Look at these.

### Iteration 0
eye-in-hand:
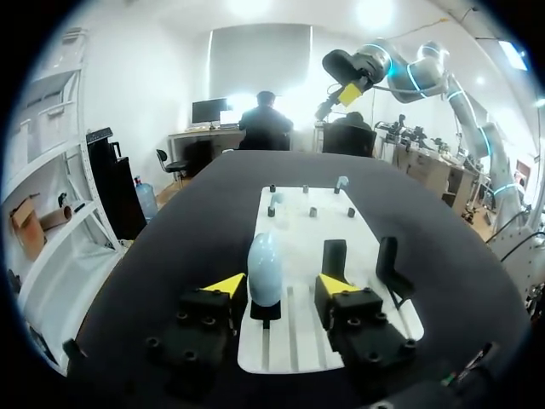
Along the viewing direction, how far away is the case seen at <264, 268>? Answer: 0.3 ft
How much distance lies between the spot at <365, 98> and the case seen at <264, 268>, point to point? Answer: 9.7 ft

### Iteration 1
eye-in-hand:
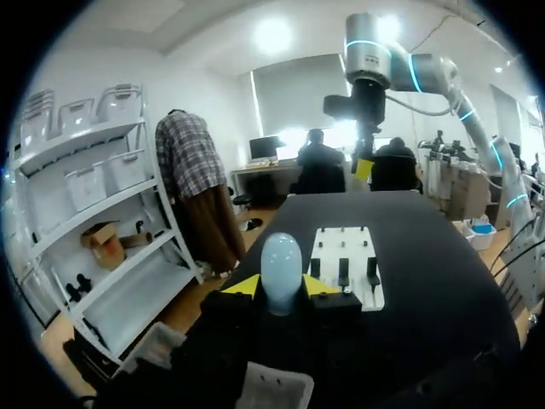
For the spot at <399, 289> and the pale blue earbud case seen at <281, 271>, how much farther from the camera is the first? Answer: 0.5 ft
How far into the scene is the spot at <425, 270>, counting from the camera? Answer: 0.9 ft
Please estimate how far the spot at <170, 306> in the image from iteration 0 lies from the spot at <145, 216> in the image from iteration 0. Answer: 5.4 ft
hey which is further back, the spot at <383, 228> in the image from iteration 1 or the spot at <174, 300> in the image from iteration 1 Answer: the spot at <174, 300> in the image from iteration 1
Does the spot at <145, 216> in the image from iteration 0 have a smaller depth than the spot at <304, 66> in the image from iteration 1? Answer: yes
